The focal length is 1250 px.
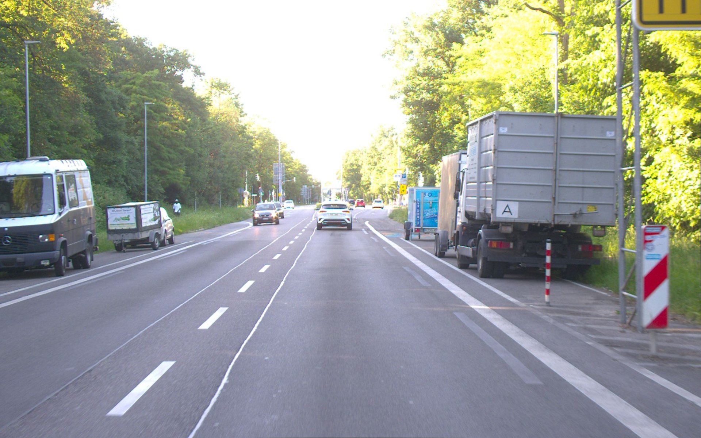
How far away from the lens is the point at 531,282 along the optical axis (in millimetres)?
23466

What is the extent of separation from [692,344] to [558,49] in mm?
60950

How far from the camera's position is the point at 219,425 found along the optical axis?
27.7 feet

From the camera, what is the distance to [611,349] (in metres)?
12.9

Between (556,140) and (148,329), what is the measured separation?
1072 centimetres

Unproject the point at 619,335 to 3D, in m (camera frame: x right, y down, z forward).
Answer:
(3.15, 1.39, 14.49)

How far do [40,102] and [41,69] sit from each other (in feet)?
13.2

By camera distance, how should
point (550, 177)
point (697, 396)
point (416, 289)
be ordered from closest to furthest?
point (697, 396)
point (416, 289)
point (550, 177)

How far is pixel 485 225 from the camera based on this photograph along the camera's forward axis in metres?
28.1

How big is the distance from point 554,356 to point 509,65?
63.0 meters

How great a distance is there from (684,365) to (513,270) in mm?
12717

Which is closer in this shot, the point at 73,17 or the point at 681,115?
the point at 681,115

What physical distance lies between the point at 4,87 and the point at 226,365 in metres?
39.3

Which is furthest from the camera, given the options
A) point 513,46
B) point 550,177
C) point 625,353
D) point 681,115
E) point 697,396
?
point 513,46

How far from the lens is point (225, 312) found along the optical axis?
55.4 feet

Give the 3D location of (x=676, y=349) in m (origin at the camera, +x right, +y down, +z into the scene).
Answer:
(3.48, 1.41, 13.25)

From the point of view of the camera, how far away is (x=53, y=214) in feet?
91.1

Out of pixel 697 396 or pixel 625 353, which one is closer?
pixel 697 396

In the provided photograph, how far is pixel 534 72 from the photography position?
67362 mm

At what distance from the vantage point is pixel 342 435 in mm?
8084

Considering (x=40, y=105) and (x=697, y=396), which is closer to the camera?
(x=697, y=396)

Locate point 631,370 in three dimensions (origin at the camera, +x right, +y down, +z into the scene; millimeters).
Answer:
(2595, 1422, 11471)

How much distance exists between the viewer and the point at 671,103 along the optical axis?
3741 cm
